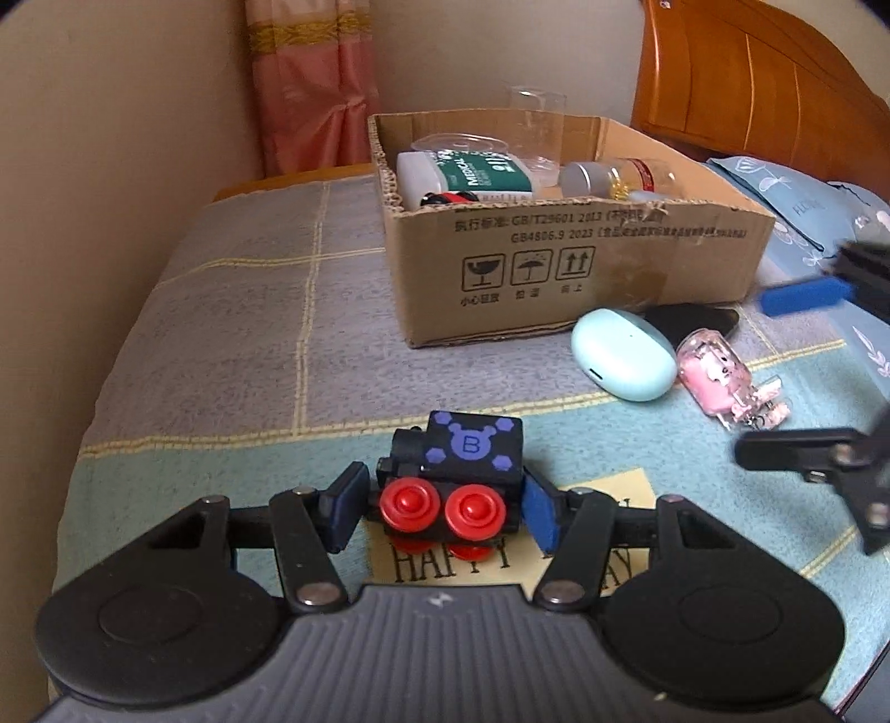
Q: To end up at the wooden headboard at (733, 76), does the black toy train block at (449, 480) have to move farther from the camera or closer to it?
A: farther
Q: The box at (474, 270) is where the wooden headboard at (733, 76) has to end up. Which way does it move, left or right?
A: left
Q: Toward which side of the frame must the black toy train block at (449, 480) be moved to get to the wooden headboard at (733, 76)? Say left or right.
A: right
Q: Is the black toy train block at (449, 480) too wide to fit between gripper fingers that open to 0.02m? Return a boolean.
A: true
